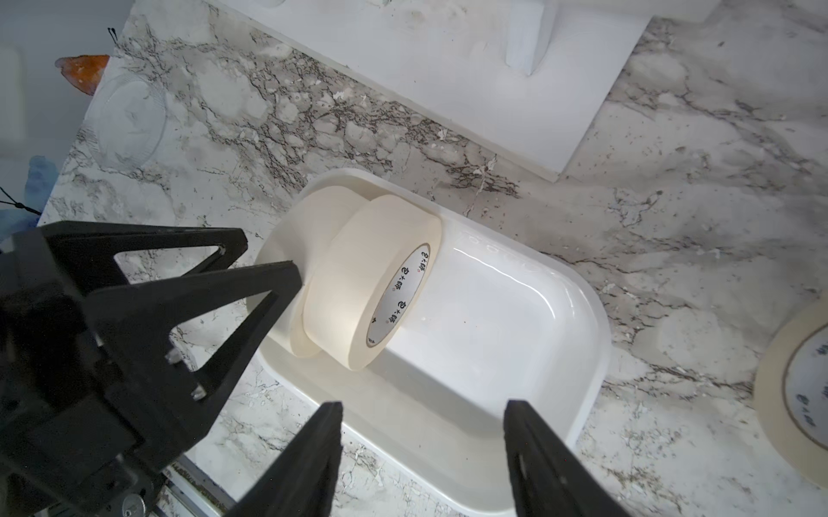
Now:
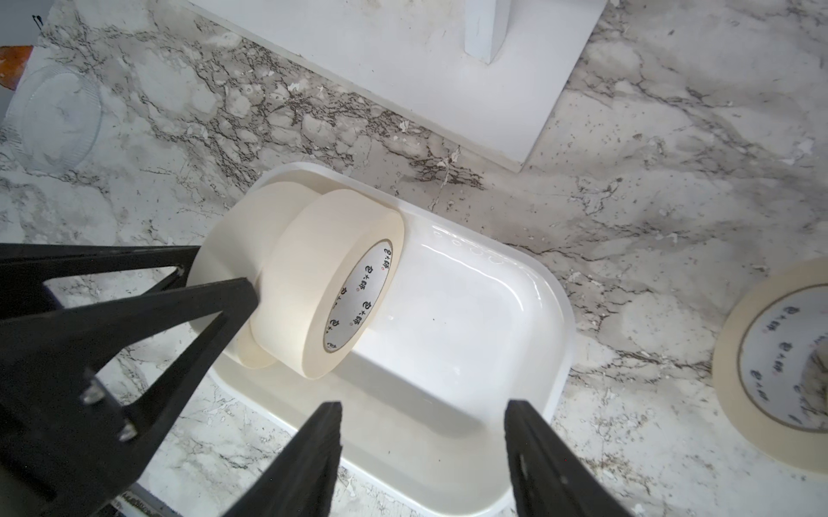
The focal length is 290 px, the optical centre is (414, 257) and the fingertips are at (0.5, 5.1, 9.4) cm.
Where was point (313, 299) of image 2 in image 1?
[363, 296]
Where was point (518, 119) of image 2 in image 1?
[556, 130]
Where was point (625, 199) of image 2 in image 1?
[665, 212]
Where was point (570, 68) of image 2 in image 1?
[613, 79]
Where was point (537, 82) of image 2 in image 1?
[578, 94]
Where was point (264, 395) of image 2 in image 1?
[305, 383]
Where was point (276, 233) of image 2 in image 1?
[330, 234]
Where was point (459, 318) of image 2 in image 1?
[490, 322]
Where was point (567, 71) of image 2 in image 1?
[609, 82]
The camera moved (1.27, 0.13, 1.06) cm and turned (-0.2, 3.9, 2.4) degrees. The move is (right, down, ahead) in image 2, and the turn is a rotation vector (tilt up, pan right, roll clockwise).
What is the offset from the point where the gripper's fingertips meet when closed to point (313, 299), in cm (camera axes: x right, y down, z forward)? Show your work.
Match in image 1: (363, 296)
Lens distortion: small
Without the rotation = (363, 296) rotated by (0.2, -3.9, -2.4) degrees = (344, 298)
Disparity in x = 344 - 313 = 31 px
Pixels from centre = 344 - 414 = -70 px
Depth = (focal length * move right - pixels from centre * move ahead) / disparity = (290 * 1.27 - (-70) * 1.06) / 31 = (368.3 - (-74.2)) / 31 = 442.5 / 31 = 14.3 cm
Right of the camera: about -5.0 cm
Down from the camera: about 1.9 cm
Offset = (right, down, depth) - fingertips = (-5.0, 1.9, 14.3) - (0.5, 5.1, 9.4) = (-5.5, -3.2, 4.9) cm
Would closing now pinch that exact spot? no
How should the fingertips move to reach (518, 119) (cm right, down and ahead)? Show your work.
Match in image 1: (556, 130)
Lens distortion: small
Without the rotation = (556, 130) rotated by (0.2, -3.9, -2.4) degrees = (527, 127)
Disparity in x = 527 - 518 = 9 px, too small to triangulate
Depth: about 23.4 cm
Right of the camera: about 8.3 cm
Down from the camera: about -10.3 cm
Offset = (right, down, depth) - fingertips = (8.3, -10.3, 23.4) - (0.5, 5.1, 9.4) = (7.8, -15.4, 14.0) cm
Would closing now pinch that exact spot? no
